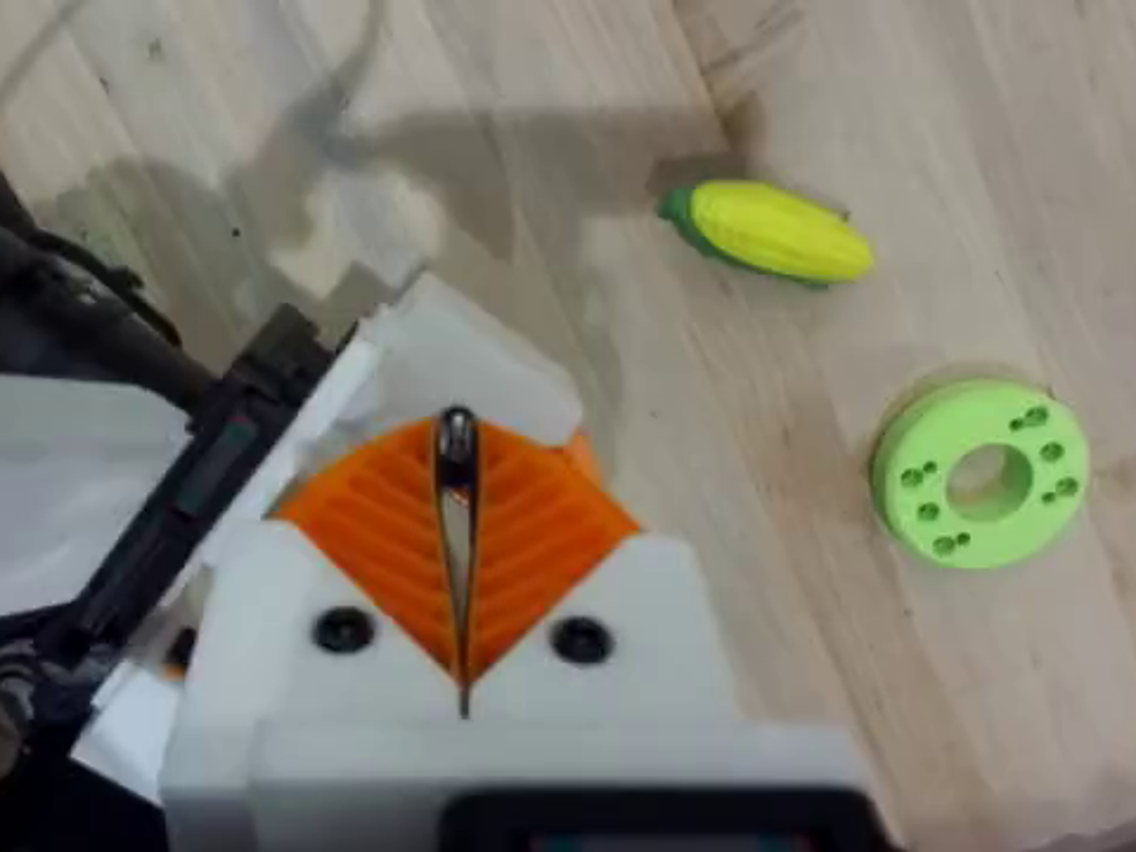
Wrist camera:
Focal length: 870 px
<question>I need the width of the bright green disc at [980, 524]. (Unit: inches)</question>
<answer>3.4 in</answer>
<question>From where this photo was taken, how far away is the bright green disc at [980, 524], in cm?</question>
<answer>39.4 cm</answer>
